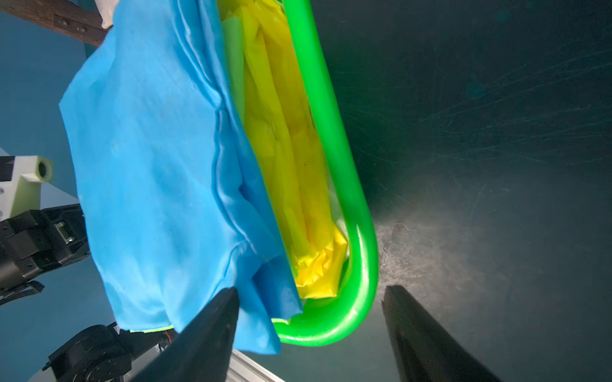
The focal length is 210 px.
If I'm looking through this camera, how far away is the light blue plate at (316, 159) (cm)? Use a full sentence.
I don't see any light blue plate in this image.
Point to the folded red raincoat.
I don't see the folded red raincoat anywhere in the frame.
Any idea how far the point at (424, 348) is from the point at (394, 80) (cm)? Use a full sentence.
The direct distance between the point at (424, 348) and the point at (394, 80) works out to 18.2 cm.
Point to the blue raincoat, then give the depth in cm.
(149, 166), 12.9 cm
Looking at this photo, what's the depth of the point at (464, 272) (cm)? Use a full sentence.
The depth of the point at (464, 272) is 17.5 cm.
